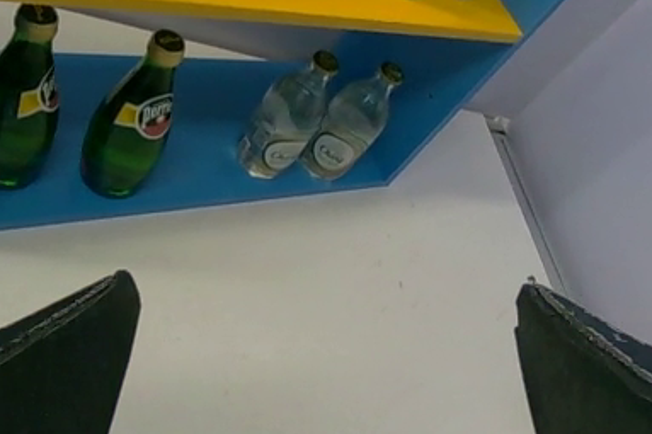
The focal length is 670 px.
Width across the green Perrier bottle located at [128, 126], please.
Answer:
0.056 meters
